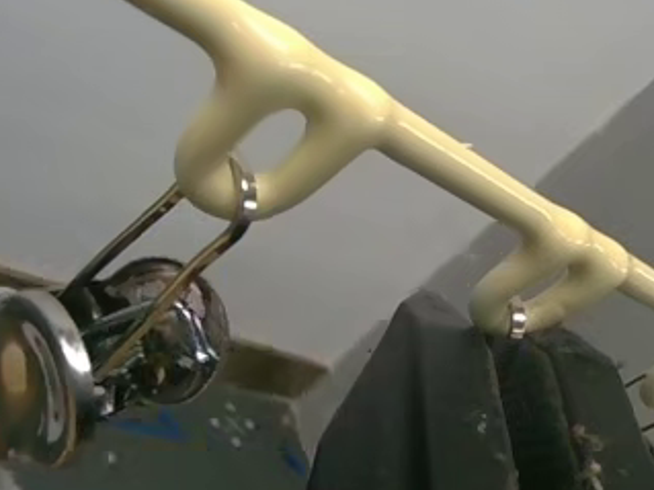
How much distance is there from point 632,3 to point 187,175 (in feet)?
2.842

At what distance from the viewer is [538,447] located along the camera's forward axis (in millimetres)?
70

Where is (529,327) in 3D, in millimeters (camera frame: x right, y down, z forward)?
(22, 9, 87)

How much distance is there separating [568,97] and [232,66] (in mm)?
909

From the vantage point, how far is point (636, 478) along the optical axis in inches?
2.56

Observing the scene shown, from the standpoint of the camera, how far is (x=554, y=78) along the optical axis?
895 mm

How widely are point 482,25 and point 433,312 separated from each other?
2.572 feet

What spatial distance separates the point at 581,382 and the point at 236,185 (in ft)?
0.126

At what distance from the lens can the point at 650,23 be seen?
86.4cm

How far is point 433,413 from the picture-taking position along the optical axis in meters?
0.068

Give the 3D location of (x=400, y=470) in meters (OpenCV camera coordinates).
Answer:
(0.006, 0.018, 0.065)

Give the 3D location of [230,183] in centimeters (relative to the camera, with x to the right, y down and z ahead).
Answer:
(-0.9, -0.6, 8.1)

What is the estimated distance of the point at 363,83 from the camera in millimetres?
78

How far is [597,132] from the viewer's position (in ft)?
3.227

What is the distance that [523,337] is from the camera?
8.6cm

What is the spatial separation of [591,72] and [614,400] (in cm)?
89.4

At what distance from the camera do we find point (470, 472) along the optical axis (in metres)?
0.063
